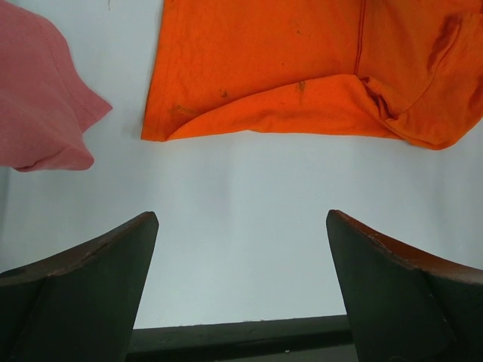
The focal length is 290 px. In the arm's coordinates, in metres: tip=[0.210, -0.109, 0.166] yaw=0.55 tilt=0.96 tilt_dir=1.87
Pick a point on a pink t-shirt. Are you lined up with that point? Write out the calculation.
Pink t-shirt: at (38, 90)
Spot straight below the gripper: (189, 203)
Error right in the picture ≈ -0.116 m
Error up in the picture ≈ 0.084 m
Picture right, in the arm's axes = (cos(yaw), sin(yaw)) = (cos(0.55), sin(0.55)) = (0.853, 0.523)
Picture up, in the arm's axes = (-sin(yaw), cos(yaw)) = (-0.523, 0.853)
Move = error right · picture right + error up · picture up = -0.116 · (0.853, 0.523) + 0.084 · (-0.523, 0.853) = (-0.143, 0.011) m
Target = tip + move = (0.210, -0.109) + (-0.143, 0.011) = (0.067, -0.098) m
Distance to move = √((-0.143)² + 0.011²) = 0.143 m
Lined up (within 0.02 m)? 0.143 ≥ 0.02, so no
